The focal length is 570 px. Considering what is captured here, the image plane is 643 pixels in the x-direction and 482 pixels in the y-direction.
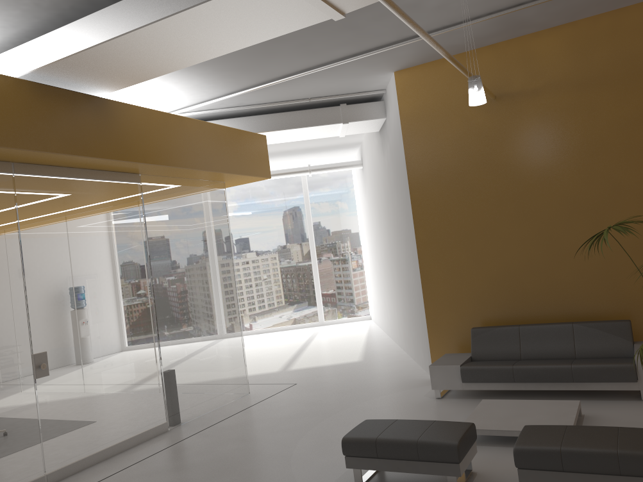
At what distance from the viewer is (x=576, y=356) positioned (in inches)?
268

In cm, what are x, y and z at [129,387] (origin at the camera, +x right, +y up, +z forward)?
(-227, -174, 675)

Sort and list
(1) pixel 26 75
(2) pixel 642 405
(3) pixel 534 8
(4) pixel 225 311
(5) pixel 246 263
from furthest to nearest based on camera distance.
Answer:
(5) pixel 246 263 > (4) pixel 225 311 > (3) pixel 534 8 > (2) pixel 642 405 > (1) pixel 26 75

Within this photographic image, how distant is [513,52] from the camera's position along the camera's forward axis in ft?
24.6

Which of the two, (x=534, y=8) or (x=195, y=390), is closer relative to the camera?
(x=534, y=8)

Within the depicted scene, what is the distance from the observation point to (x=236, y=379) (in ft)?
27.9

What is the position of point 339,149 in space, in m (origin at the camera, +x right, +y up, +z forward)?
(0.44, 2.24, 13.91)

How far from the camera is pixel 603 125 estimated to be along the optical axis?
23.1ft

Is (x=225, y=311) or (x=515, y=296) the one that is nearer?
(x=515, y=296)

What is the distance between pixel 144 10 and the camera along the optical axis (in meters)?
4.73

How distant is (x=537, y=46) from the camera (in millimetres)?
7370

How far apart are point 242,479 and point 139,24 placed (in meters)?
4.12

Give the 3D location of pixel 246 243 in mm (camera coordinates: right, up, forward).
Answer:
(-2143, -64, 16250)

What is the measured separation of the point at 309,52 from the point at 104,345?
4.30 metres

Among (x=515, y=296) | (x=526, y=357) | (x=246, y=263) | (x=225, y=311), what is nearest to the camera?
(x=526, y=357)

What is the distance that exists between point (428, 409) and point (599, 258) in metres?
2.87

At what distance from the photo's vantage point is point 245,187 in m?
16.3

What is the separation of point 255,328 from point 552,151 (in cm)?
1073

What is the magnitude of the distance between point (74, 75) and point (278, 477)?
4.36 m

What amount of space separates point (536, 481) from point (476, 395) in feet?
9.97

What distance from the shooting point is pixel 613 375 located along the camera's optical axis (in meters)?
6.10

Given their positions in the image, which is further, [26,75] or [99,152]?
[99,152]

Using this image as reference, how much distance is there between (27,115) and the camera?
5453 mm
